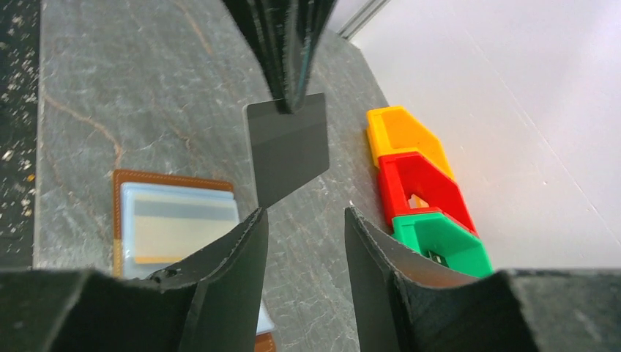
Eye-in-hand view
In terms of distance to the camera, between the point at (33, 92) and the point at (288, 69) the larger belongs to the point at (33, 92).
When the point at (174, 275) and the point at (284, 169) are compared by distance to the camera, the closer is the point at (174, 275).
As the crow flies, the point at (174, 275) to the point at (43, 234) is 18.2 cm.
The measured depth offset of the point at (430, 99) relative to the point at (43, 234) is 56.3 cm.
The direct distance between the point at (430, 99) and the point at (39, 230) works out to 76.0 cm.
